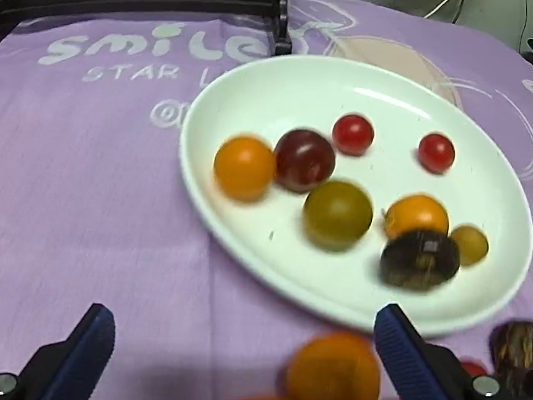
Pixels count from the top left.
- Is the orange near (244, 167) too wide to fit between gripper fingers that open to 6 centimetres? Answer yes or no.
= No
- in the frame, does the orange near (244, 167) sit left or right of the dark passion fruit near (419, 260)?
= left
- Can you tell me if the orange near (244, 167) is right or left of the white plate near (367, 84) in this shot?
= left
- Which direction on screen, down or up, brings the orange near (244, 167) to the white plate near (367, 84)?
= up
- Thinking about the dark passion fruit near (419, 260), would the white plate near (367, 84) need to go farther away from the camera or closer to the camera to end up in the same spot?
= closer
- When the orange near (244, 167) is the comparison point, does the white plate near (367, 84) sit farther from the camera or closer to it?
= farther
